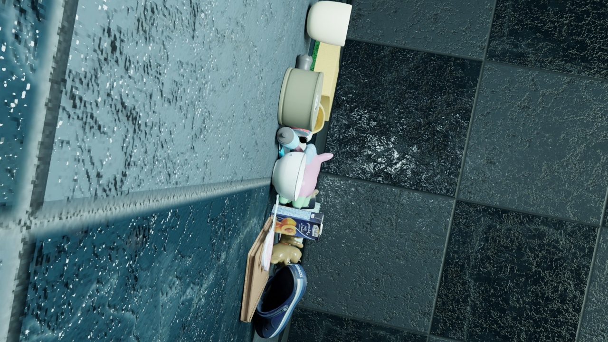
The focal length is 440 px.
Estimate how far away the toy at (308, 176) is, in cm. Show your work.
Edges: (313, 144), (281, 203)
Actual size parallel to the image plane ≈ 17.8 cm
Size in pixels = √((313 − 281)² + (203 − 144)²) = 67 px
Depth = focal length × actual size / size in pixels = 440 × 17.8 / 67 = 116.9 cm
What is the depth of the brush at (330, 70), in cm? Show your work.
Edges: (332, 45), (325, 121)
Actual size parallel to the image plane ≈ 24.6 cm
Size in pixels = √((332 − 325)² + (121 − 45)²) = 76 px
Depth = focal length × actual size / size in pixels = 440 × 24.6 / 76 = 142.4 cm
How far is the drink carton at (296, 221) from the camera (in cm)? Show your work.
Edges: (276, 219), (322, 227)
Actual size parallel to the image plane ≈ 11.6 cm
Size in pixels = √((322 − 276)² + (227 − 219)²) = 47 px
Depth = focal length × actual size / size in pixels = 440 × 11.6 / 47 = 108.6 cm
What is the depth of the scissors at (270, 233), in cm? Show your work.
Edges: (276, 195), (265, 271)
Actual size parallel to the image plane ≈ 16.7 cm
Size in pixels = √((276 − 265)² + (271 − 195)²) = 77 px
Depth = focal length × actual size / size in pixels = 440 × 16.7 / 77 = 95.4 cm
